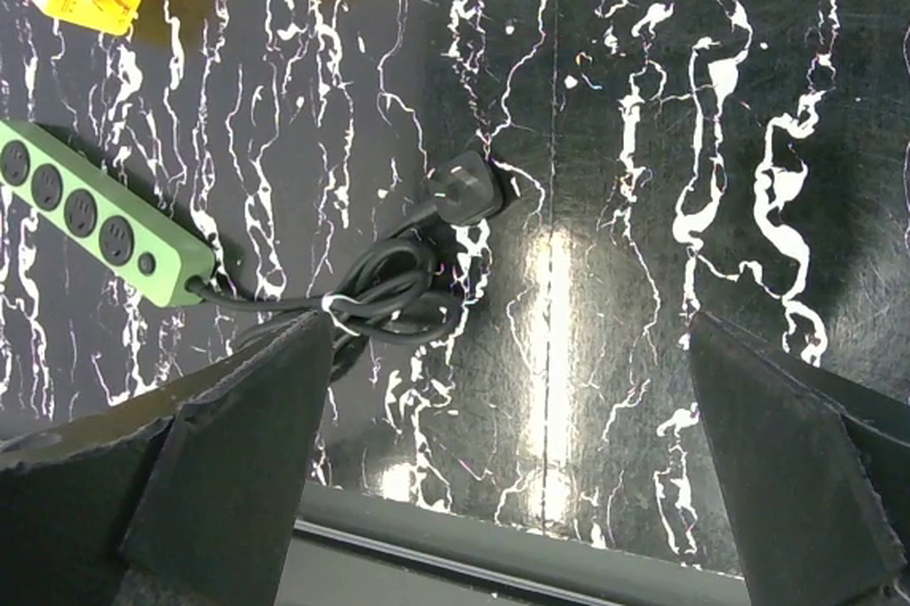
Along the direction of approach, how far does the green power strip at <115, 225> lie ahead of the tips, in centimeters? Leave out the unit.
22.2
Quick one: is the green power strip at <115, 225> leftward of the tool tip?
yep
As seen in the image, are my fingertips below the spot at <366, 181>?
yep
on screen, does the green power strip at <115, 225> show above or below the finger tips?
above
